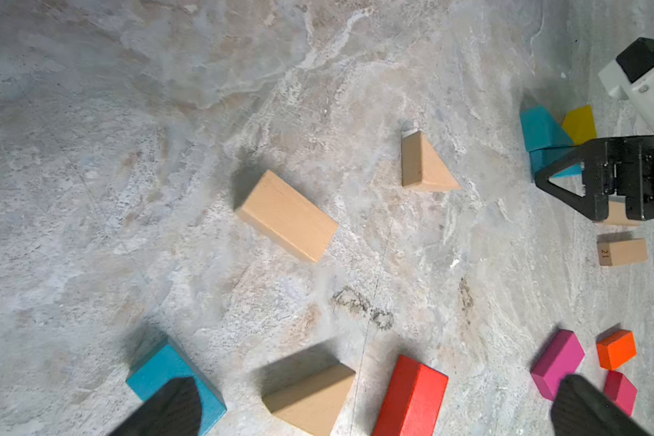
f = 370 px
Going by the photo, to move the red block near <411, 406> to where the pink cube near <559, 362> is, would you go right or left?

right

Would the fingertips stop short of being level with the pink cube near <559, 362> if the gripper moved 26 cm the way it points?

no

